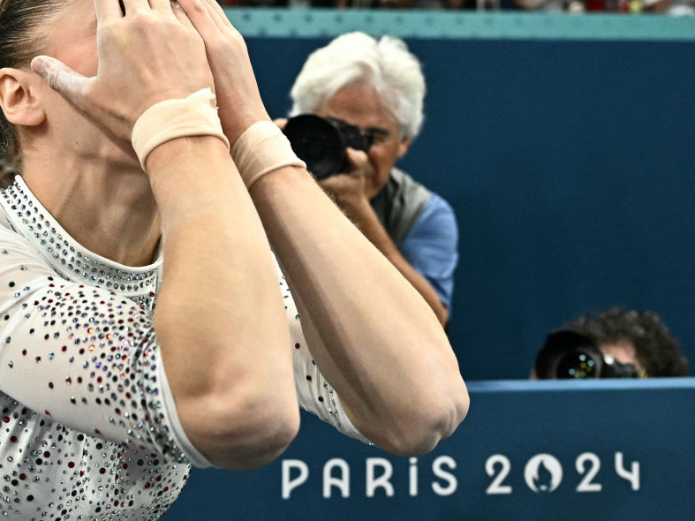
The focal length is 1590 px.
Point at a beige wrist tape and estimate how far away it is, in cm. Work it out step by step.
Location: (176, 122)
Edges: (130, 139), (216, 109)
Size in pixels = √((216 - 130)² + (139 - 109)²) = 91 px
Real size ≈ 7.8 cm
Depth = focal length × real size / size in pixels = 1590 × 7.8 / 91 = 136.3 cm
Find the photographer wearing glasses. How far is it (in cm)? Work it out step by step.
Location: (366, 152)
Edges: (330, 43), (444, 323)
Size in pixels = √((444 - 330)² + (323 - 43)²) = 302 px
Real size ≈ 48.3 cm
Depth = focal length × real size / size in pixels = 1590 × 48.3 / 302 = 254.3 cm
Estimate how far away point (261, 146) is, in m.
1.42
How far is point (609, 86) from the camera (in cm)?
325.6
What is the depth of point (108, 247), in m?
1.46
